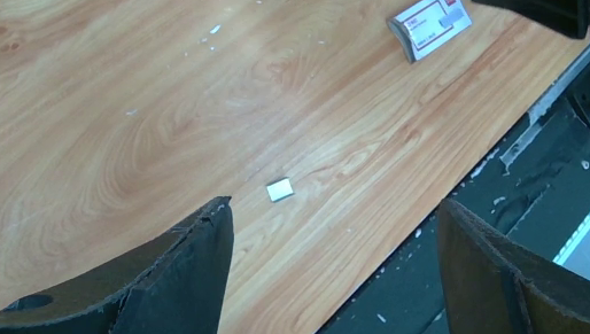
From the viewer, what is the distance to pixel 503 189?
1.378 ft

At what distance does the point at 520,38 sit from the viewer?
0.434 metres

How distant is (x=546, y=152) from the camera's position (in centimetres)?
43.7

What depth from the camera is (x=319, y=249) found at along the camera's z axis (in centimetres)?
36.5

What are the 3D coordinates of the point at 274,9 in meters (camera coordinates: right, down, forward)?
(-0.014, -0.114, 0.357)

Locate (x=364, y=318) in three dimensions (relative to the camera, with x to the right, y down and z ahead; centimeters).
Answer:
(5.3, 11.4, 37.3)

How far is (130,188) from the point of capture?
0.324 metres

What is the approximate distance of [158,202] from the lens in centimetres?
32.9

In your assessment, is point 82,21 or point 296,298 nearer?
point 82,21

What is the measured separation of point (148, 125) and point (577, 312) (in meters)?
0.297

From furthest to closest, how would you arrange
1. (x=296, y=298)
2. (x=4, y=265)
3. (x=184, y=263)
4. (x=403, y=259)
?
(x=403, y=259), (x=296, y=298), (x=4, y=265), (x=184, y=263)

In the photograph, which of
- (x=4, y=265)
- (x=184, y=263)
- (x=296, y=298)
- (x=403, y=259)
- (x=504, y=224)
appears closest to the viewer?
(x=184, y=263)

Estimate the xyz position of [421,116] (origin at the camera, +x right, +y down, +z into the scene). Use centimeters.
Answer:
(10.4, -4.1, 39.7)

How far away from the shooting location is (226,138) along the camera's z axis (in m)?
0.344

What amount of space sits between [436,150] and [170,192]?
0.211m

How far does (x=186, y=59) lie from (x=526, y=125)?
0.301 metres

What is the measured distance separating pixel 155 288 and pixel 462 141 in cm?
36.4

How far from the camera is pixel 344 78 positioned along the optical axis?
0.374 meters

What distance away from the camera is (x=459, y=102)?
40.9cm

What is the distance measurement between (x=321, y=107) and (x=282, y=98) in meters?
0.031

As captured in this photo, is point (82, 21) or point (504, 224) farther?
point (504, 224)

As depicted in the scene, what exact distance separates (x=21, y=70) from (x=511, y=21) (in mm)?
387

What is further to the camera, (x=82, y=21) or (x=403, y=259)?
(x=403, y=259)
